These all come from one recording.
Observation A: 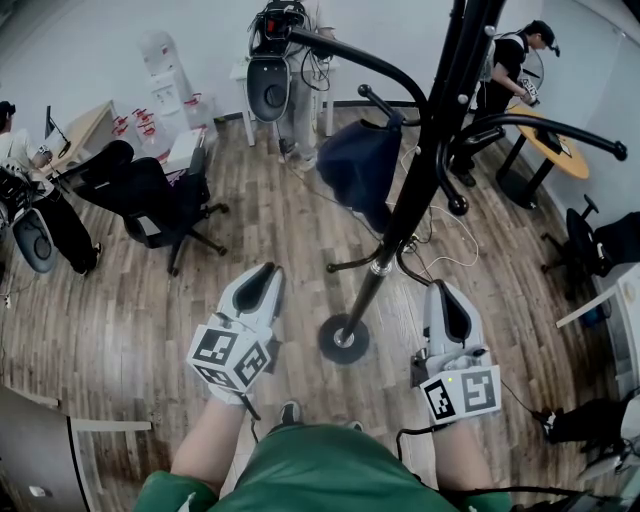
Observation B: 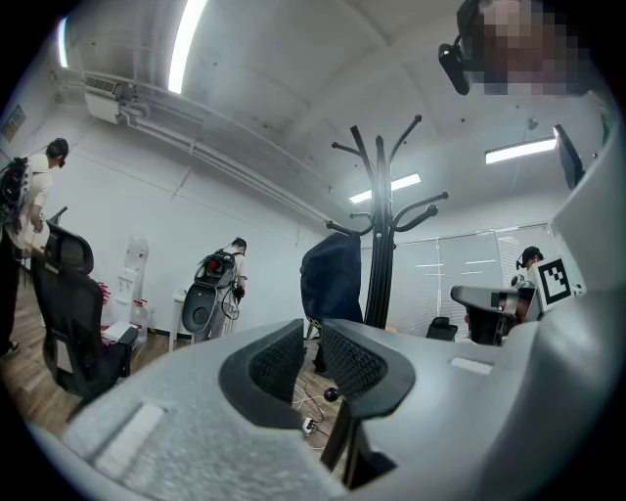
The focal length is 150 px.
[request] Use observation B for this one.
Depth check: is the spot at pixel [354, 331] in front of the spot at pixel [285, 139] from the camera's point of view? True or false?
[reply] true
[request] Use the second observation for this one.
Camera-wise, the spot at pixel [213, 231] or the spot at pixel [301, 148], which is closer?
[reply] the spot at pixel [213, 231]
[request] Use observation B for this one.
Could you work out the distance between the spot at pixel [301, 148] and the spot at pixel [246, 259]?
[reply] approx. 250 centimetres
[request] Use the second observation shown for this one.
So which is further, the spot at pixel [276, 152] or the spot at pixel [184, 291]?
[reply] the spot at pixel [276, 152]
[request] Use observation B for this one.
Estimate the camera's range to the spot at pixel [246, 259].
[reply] approx. 256 centimetres
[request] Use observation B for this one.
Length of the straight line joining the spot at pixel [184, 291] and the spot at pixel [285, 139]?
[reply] approx. 326 centimetres
